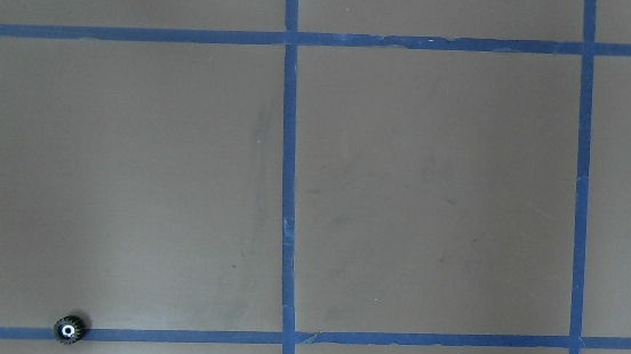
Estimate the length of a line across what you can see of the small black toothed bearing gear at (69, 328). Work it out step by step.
Physical span ≈ 2.3 cm
Edge pixels: (55, 336), (82, 322)
Apparent span = √((82 − 55)² + (336 − 322)²) = 30 px
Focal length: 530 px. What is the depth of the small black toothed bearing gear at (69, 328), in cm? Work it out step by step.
Depth = focal length × physical span / apparent span = 530 × 2.3 / 30 = 40.6 cm
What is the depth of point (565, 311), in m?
0.441
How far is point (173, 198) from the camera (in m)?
0.424
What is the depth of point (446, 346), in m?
0.440
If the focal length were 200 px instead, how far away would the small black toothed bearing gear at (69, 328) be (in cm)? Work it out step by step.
Depth = focal length × physical span / apparent span = 200 × 2.3 / 30 = 15.3 cm
